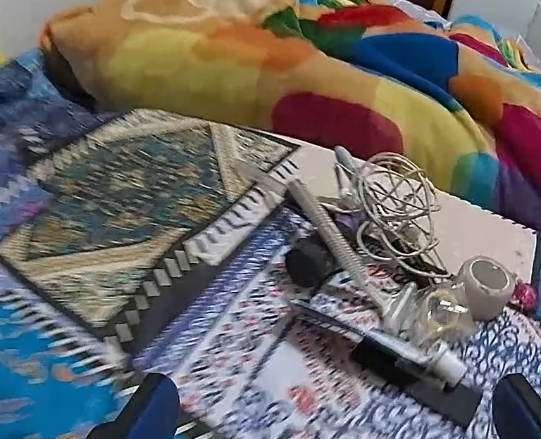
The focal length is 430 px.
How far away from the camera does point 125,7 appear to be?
567mm

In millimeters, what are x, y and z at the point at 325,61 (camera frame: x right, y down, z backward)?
(56, -174, -449)

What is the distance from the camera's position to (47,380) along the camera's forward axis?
0.19 m

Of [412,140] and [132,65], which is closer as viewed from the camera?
[412,140]

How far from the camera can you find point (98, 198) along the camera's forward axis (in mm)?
313

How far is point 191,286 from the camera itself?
9.90 inches

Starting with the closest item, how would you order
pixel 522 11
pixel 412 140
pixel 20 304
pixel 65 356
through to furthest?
pixel 65 356 → pixel 20 304 → pixel 412 140 → pixel 522 11

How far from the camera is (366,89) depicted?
0.42 m

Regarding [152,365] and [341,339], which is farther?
[341,339]

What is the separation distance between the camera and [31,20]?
3.536 ft

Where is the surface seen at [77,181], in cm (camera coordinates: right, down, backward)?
(-15.9, -3.3, -33.0)

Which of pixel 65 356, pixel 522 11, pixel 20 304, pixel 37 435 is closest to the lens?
pixel 37 435

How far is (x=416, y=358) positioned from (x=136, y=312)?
0.16m

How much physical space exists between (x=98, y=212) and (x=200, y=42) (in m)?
0.27

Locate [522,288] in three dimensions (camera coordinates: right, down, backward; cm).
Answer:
(17.7, 4.6, -26.6)

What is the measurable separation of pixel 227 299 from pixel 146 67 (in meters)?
0.35

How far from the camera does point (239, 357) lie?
217mm

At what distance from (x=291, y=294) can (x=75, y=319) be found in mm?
130

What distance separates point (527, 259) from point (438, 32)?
0.35m

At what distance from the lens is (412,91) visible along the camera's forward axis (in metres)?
0.43

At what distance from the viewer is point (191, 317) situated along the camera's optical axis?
0.770 feet

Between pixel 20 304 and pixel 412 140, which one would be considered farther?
pixel 412 140

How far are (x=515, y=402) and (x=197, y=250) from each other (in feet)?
0.72
